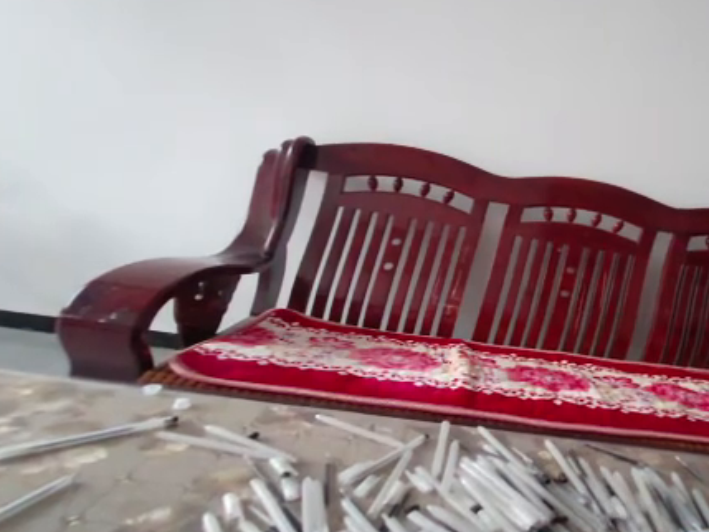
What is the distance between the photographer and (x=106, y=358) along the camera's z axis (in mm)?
1049

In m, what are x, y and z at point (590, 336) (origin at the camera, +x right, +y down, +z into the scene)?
(0.651, 0.267, 1.354)

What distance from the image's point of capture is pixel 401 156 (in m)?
1.496

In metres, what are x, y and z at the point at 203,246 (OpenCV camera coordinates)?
(-0.390, -0.074, 1.705)

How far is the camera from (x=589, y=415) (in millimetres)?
905

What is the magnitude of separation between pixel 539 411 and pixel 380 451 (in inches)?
17.48

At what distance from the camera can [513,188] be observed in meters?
1.378

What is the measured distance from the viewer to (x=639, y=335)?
1.306 meters

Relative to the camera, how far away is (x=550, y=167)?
150.3cm

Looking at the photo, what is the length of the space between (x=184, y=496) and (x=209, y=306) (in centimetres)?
80.4

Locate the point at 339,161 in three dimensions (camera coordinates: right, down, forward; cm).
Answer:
(-2.6, -38.0, 152.6)

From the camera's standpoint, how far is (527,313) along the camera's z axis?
54.55 inches

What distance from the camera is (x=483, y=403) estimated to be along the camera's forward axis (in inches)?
37.06

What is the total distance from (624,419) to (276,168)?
3.798 ft

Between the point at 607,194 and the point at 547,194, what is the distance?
17.7 centimetres

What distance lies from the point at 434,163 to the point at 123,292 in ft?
2.746

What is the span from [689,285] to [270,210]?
1.194 m

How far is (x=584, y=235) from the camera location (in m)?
1.353
